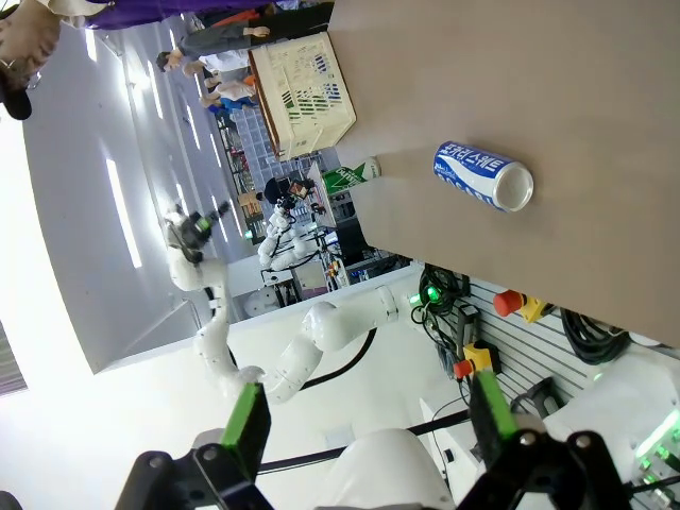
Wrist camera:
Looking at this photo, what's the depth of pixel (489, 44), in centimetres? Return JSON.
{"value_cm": 33.5}
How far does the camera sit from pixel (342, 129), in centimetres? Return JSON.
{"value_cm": 87.6}
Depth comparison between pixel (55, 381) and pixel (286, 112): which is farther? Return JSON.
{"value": "pixel (55, 381)"}
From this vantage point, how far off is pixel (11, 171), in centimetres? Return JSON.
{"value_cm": 166.5}
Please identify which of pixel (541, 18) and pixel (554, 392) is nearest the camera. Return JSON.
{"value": "pixel (541, 18)"}
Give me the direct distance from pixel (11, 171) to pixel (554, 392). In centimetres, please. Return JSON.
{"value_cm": 263.3}
